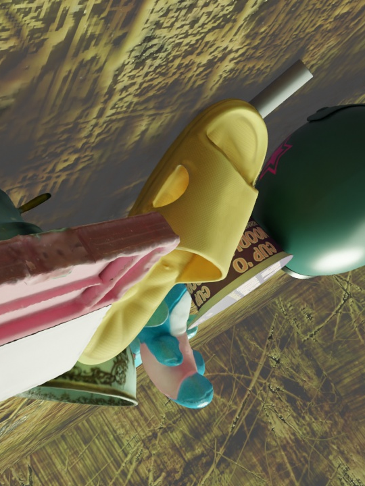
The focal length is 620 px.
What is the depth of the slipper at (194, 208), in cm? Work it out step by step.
Edge pixels: (216, 104), (113, 357)
Physical size parallel to the image plane: about 23.2 cm
Apparent size = sqrt((216 - 113)^2 + (357 - 104)^2) = 273 px
Distance from the camera = focal length * physical size / apparent size = 620 * 23.2 / 273 = 52.7 cm
